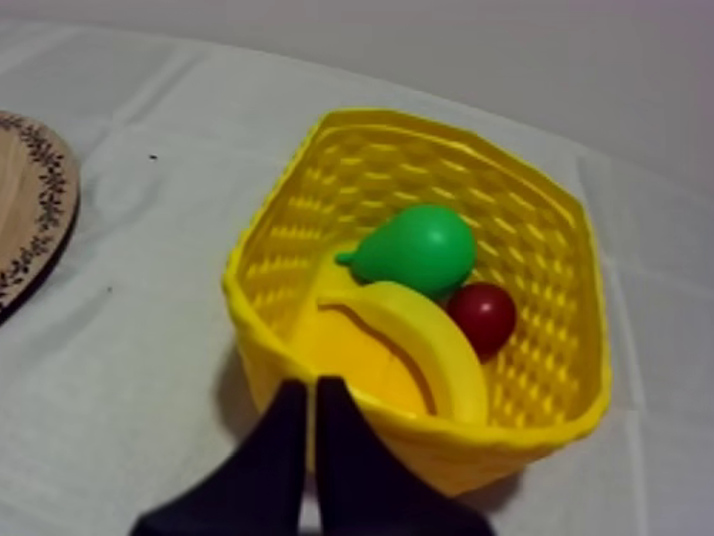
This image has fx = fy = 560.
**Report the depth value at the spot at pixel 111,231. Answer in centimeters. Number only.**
35.7

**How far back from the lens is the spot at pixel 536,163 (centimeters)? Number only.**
56.5

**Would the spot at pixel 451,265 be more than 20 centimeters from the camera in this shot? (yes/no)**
Yes.

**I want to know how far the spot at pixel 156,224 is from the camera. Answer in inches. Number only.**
14.7

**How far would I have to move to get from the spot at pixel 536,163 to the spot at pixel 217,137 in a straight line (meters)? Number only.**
0.330

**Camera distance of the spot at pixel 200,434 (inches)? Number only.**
10.7

